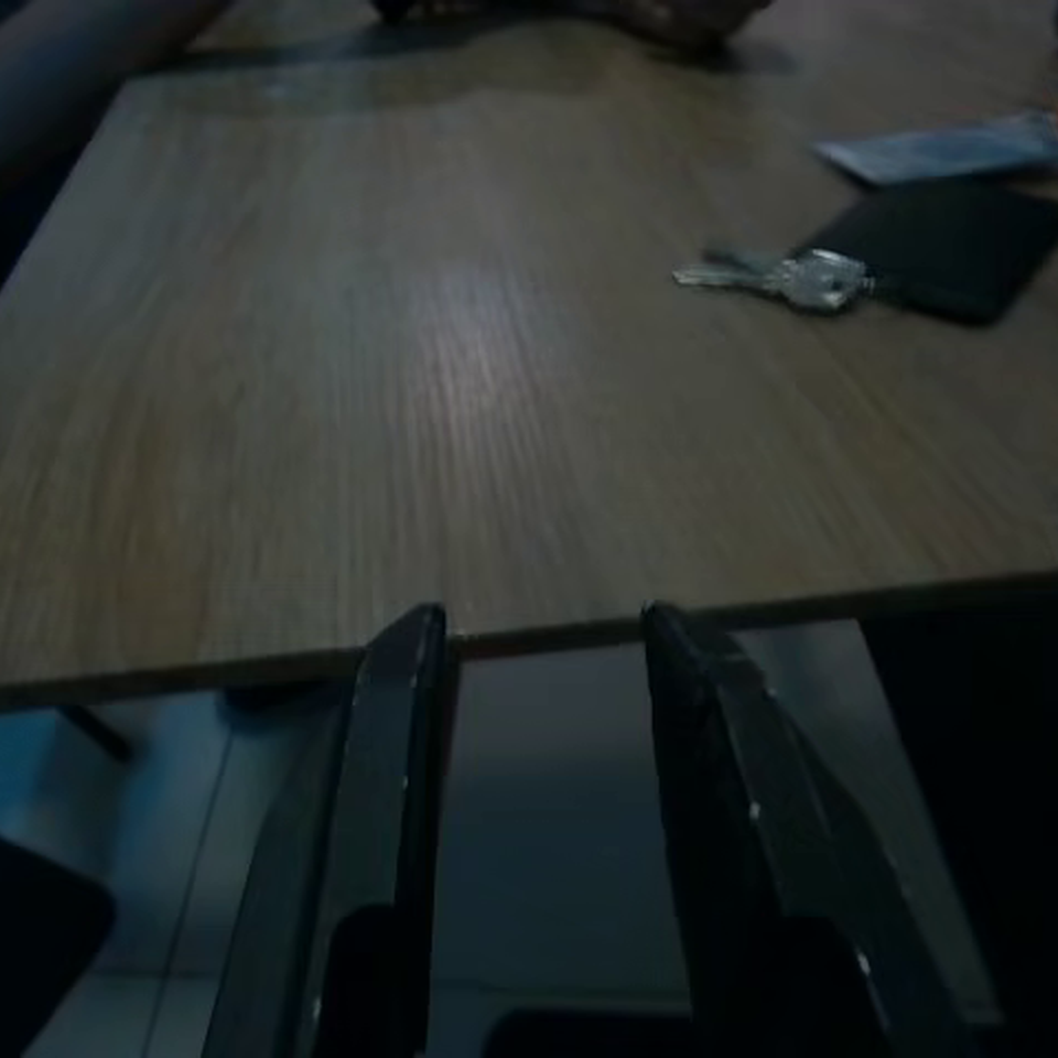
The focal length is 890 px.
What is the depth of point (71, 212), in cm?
35.5
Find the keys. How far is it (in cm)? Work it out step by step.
Location: (785, 276)
Edges: (677, 282), (873, 282)
Size in pixels = 873 − 677 = 196 px
Actual size ≈ 6.0 cm
Distance from the camera = focal length × actual size ÷ size in pixels = 890 × 6.0 ÷ 196 = 27.2 cm
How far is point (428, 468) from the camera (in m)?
0.221
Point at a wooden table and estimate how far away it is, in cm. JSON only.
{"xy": [325, 439], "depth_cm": 23.2}
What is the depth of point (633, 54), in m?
0.471
